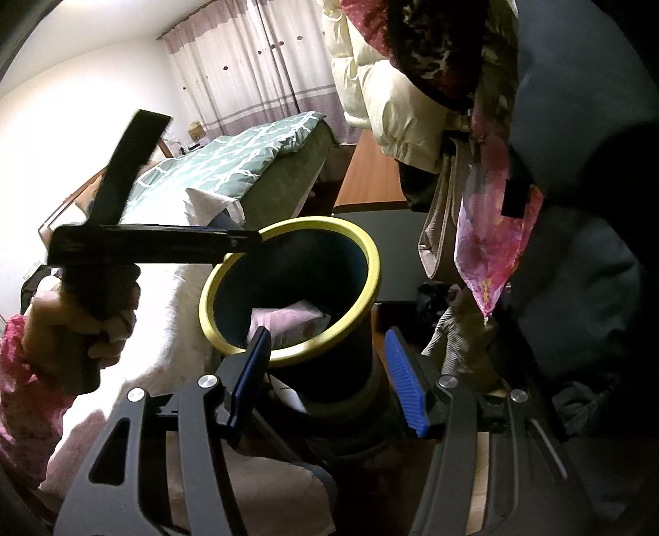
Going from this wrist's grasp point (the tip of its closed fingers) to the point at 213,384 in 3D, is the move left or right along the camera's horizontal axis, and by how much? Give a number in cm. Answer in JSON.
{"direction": "left", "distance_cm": 3.8}

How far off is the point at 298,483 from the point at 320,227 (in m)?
0.33

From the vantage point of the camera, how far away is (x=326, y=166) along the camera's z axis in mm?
2264

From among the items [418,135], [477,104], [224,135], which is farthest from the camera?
[224,135]

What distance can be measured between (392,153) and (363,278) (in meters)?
0.17

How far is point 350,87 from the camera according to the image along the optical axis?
288mm

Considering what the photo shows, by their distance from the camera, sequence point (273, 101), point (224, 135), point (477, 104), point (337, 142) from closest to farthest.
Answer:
point (477, 104), point (337, 142), point (273, 101), point (224, 135)

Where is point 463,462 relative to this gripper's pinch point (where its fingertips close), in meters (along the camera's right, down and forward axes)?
(0.032, 0.010, -0.088)

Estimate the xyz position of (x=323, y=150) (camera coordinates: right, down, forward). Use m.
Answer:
(-0.024, -0.914, 1.792)

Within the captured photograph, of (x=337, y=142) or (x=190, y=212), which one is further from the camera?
(x=337, y=142)

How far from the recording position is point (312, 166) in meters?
1.62

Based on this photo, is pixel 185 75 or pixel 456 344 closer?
pixel 456 344

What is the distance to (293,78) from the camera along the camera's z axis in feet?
7.35

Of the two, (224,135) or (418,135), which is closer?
(418,135)

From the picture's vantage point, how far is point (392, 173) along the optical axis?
69.0 cm

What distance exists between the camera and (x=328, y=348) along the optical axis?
22.0 centimetres

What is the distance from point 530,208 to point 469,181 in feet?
0.25

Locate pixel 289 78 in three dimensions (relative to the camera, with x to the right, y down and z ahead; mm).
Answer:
(-418, -2160, 2247)

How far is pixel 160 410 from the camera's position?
6.1 cm

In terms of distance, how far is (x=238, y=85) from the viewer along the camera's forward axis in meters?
2.34

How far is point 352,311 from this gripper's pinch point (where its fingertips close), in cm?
10.6

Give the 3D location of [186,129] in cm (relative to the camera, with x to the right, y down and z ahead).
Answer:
(-198.0, -198.5, 276.5)

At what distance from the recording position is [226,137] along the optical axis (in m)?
2.08

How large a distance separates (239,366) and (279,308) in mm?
343

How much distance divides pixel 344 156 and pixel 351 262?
7.875 feet

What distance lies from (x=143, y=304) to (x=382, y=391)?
460 millimetres

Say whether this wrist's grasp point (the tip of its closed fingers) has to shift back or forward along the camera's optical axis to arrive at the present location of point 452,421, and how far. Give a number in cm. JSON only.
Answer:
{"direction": "back", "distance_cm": 7.3}
